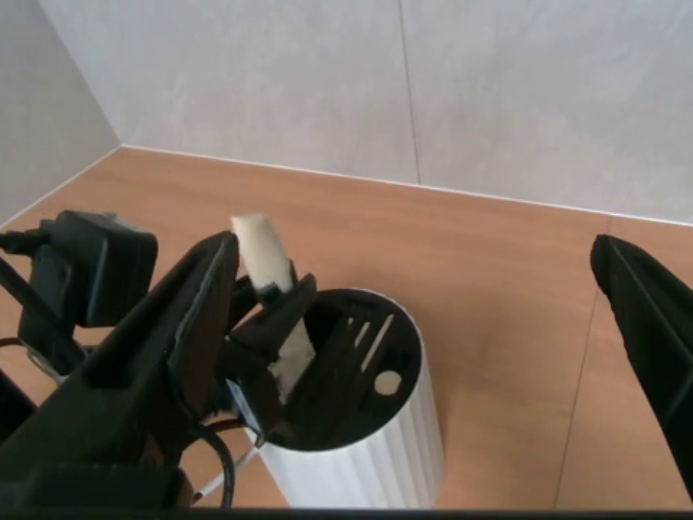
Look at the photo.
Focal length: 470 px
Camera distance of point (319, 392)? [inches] 14.0 inches
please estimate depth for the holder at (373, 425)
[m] 0.335 metres
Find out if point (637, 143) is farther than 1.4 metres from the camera no
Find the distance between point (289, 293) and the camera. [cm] 33.1 centimetres
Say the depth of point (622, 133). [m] 0.579 metres
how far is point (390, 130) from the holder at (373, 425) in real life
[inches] 21.1 inches
